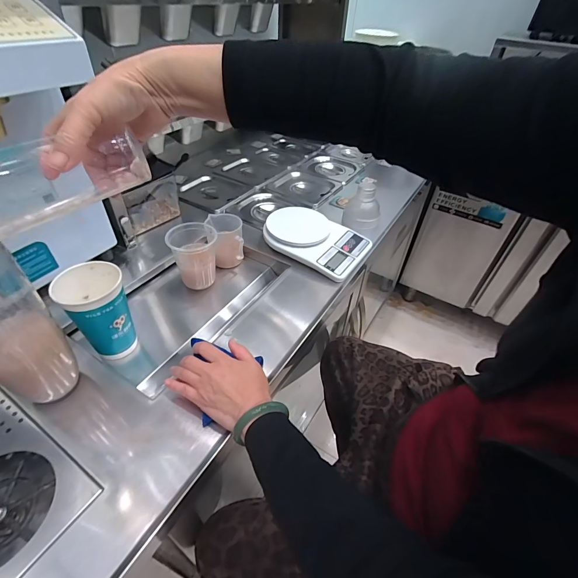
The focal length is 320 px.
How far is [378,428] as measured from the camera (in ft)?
1.660

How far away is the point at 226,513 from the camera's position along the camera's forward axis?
0.484 m

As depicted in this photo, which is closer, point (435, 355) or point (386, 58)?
point (386, 58)

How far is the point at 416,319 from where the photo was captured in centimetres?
150.6

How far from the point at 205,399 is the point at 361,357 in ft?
1.166

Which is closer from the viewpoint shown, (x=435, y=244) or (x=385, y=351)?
(x=385, y=351)

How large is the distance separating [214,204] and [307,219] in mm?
264

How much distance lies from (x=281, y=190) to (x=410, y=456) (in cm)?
69.7

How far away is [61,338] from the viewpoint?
1.338 ft

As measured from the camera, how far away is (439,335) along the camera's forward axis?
1450 mm

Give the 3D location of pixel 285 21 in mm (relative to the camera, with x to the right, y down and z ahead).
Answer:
(-11, -918, 1116)

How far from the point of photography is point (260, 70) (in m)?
0.299

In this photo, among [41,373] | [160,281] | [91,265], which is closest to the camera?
[41,373]

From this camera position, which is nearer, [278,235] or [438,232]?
[278,235]

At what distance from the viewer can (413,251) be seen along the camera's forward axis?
4.523ft

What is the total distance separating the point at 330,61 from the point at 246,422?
374 millimetres

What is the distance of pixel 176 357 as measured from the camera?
0.526m

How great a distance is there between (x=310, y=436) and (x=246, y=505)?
652 millimetres

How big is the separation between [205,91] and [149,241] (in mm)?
464

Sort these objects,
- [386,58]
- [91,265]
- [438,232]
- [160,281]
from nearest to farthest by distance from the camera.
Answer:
[386,58], [91,265], [160,281], [438,232]

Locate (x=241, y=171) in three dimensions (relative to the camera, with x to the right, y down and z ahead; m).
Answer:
(-0.137, -0.336, 0.932)

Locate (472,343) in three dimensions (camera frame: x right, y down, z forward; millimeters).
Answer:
(802, 238, 1419)

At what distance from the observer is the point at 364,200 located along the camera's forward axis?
73.7 cm
